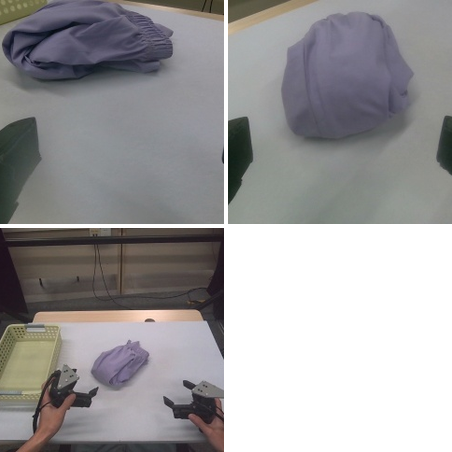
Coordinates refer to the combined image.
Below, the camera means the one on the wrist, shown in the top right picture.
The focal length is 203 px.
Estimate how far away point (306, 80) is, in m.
0.18
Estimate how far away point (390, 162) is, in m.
0.18
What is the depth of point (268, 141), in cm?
20.7
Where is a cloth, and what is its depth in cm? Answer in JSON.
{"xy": [345, 74], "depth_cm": 17.7}
